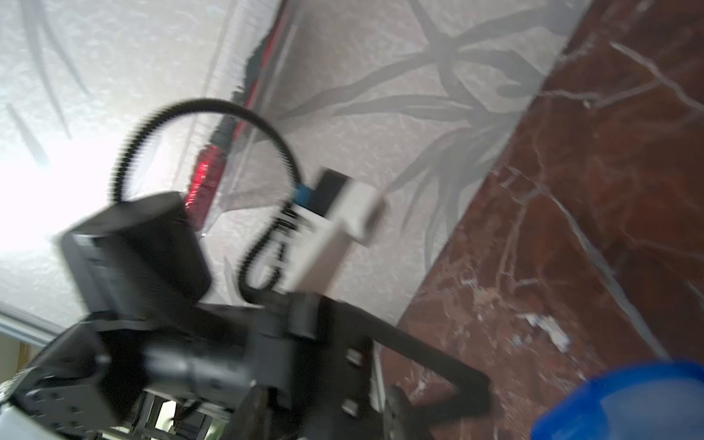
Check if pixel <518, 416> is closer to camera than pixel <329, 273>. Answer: No
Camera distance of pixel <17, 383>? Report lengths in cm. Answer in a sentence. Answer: The distance from the camera to pixel <17, 383> is 17.0 cm.
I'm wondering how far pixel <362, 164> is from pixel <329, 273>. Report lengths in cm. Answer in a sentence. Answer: Measured point to point, pixel <329, 273> and pixel <362, 164> are 33.9 cm apart.
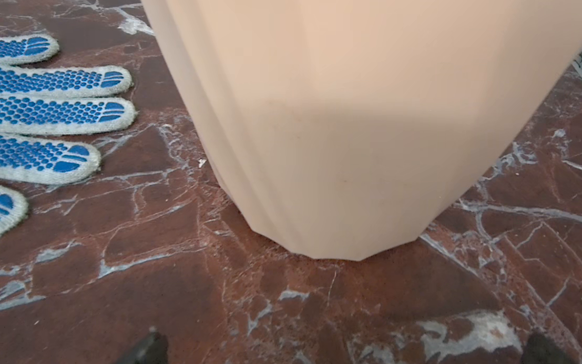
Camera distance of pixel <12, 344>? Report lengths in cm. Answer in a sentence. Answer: The distance from the camera to pixel <12, 344> is 17.4 cm.
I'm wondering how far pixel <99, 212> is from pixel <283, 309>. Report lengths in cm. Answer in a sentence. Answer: Measured point to point, pixel <283, 309> and pixel <99, 212> are 11.3 cm apart.
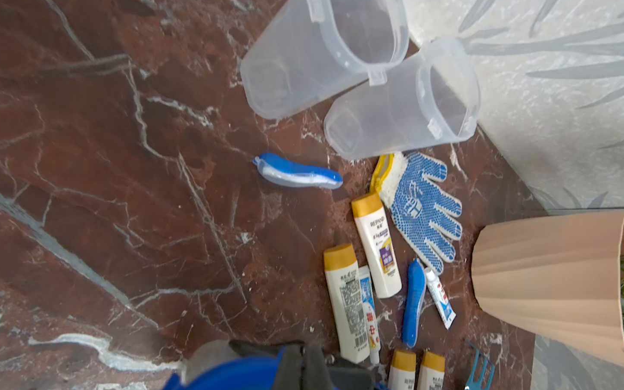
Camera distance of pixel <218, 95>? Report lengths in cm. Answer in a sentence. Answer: The distance from the camera to pixel <218, 95> is 26.9 cm.
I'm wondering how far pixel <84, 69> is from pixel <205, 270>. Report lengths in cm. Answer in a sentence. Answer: Measured point to point, pixel <205, 270> and pixel <84, 69> are 17.4 cm apart.
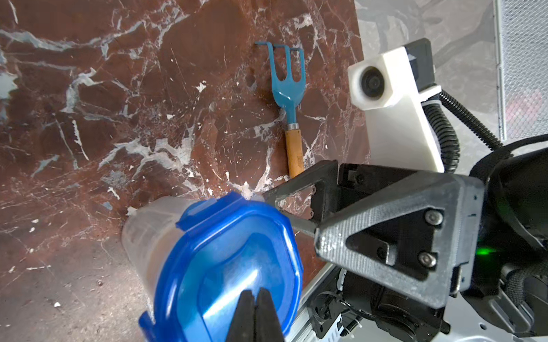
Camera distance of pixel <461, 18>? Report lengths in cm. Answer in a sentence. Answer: The distance from the camera to pixel <461, 18> is 45.9 cm.
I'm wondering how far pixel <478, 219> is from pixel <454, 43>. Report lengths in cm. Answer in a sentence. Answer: Measured point to point, pixel <454, 43> and pixel <478, 219> are 48.2 cm apart.
